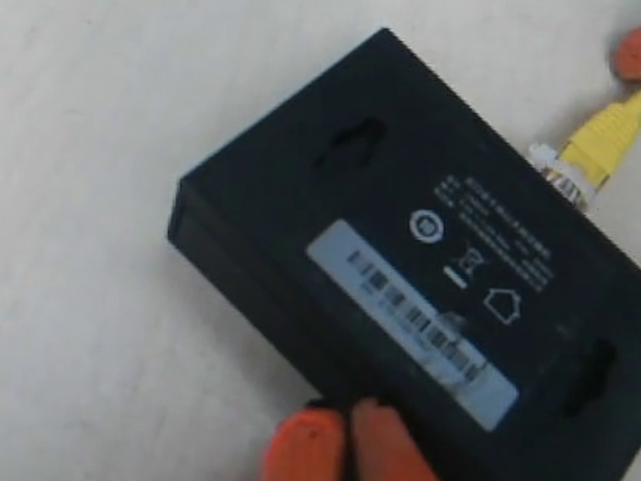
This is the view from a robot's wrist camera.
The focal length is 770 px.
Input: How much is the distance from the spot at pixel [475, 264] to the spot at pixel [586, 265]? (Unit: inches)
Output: That's roughly 0.8 in.
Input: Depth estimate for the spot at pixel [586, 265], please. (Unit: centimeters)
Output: Roughly 13.2 cm from the viewpoint.
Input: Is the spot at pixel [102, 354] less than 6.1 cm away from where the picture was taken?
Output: no
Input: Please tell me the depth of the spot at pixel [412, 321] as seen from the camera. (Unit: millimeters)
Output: I'd estimate 118 mm.
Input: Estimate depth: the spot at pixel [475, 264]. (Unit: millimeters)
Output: The depth is 125 mm.
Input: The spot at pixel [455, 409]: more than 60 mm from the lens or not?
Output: yes
